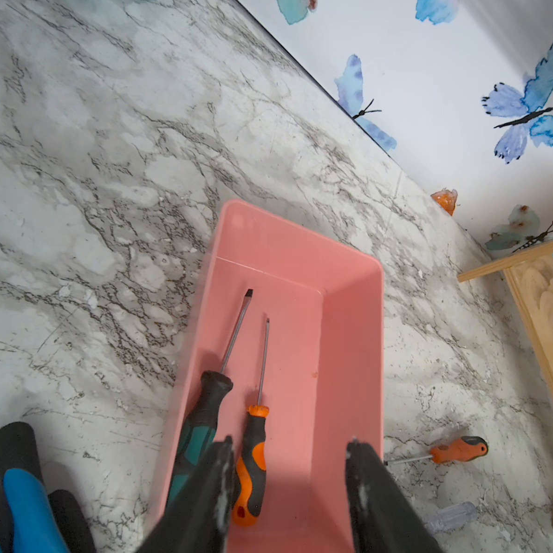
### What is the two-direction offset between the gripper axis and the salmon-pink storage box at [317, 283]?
3.1 centimetres right and 6.4 centimetres down

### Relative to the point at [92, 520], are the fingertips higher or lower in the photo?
Higher

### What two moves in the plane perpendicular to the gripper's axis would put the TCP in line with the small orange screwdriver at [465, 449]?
21.0 centimetres right and 24.7 centimetres down

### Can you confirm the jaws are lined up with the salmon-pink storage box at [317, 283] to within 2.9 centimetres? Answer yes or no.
No

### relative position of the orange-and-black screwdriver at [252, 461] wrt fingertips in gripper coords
2.8 centimetres left, 14.0 centimetres down and 9.6 centimetres forward

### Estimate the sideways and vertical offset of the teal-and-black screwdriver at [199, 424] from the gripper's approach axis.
6.5 centimetres left and 10.4 centimetres down

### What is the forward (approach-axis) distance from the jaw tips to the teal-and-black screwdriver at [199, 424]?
Approx. 9.8 centimetres

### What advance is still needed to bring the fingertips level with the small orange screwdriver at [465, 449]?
Approx. 18.3 centimetres

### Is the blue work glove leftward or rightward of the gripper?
Left

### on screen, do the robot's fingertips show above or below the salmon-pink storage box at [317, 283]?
Below

